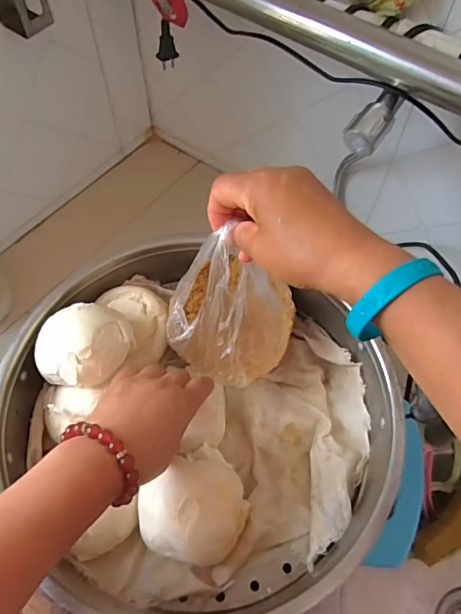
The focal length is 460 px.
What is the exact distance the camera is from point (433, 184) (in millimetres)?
553

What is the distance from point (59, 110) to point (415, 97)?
475 mm

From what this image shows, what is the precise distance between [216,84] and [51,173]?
281 millimetres

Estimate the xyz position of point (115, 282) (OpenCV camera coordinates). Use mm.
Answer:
(-118, -25, 467)

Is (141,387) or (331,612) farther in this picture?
(331,612)

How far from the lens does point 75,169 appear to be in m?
0.719

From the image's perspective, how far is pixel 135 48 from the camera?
2.275ft

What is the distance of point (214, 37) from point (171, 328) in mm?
445

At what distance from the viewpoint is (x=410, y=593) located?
0.615 metres

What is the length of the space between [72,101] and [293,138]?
319 mm

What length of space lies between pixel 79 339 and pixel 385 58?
1.182 ft

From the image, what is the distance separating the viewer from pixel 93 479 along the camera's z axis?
278mm

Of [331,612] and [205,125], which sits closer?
[331,612]

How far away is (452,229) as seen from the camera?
0.575 metres

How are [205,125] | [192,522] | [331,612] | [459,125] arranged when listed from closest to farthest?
1. [192,522]
2. [459,125]
3. [331,612]
4. [205,125]

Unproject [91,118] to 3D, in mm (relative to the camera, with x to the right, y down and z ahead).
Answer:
(-212, -286, 691)

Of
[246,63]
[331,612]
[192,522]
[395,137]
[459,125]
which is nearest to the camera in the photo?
[192,522]

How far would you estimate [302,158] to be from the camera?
65.5 centimetres

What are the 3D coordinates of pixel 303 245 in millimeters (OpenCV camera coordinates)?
(42, -35, 259)

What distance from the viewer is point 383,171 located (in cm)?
58.9

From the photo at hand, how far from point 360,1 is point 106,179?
47.6cm

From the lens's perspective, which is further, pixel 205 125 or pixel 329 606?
pixel 205 125

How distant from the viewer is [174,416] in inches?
13.54
